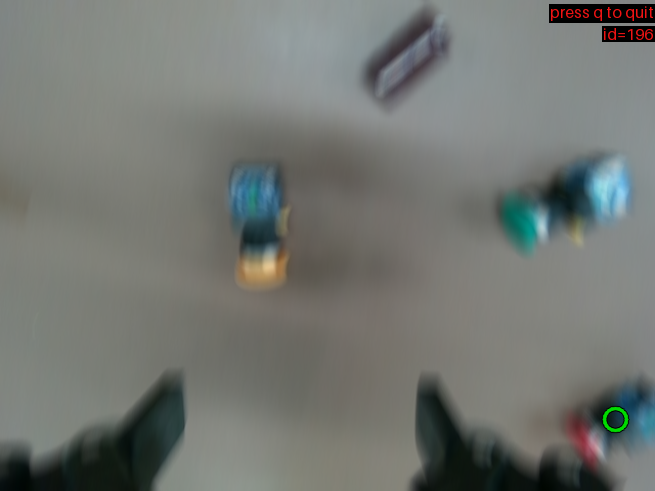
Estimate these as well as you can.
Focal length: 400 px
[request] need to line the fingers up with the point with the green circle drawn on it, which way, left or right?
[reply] Should be right.
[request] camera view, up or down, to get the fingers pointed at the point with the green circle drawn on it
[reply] Direction: down.
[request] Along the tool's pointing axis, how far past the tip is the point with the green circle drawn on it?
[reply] The point with the green circle drawn on it is 16.8 cm ahead.
